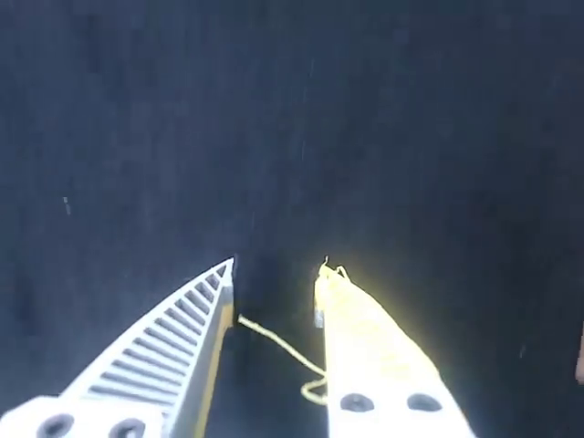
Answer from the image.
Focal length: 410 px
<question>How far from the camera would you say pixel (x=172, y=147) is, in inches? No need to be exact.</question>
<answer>Roughly 6in</answer>
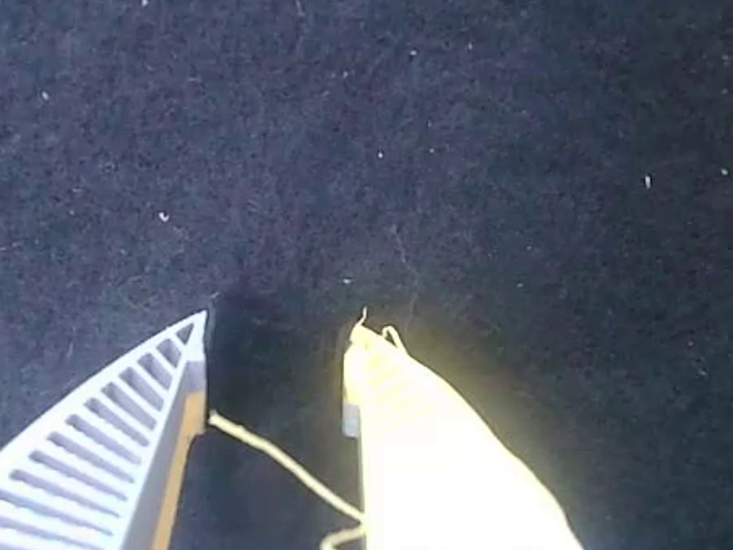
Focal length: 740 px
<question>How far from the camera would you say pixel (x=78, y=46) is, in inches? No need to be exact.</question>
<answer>Roughly 5in</answer>
